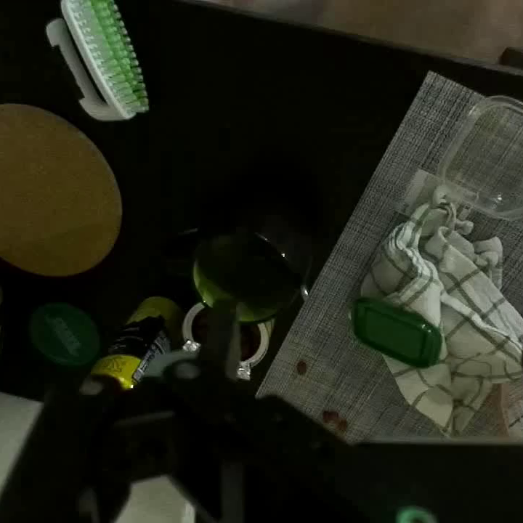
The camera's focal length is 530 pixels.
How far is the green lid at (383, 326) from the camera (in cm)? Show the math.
Real size ≈ 8.7 cm
Endpoints: (352, 313), (439, 350)
Size in pixels = √((439 - 352)² + (350 - 313)²) = 95 px
Distance = focal length · real size / size in pixels = 530 · 8.7 / 95 = 48.5 cm
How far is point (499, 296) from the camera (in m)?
0.471
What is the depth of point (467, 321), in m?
0.468
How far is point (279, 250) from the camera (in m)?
0.417
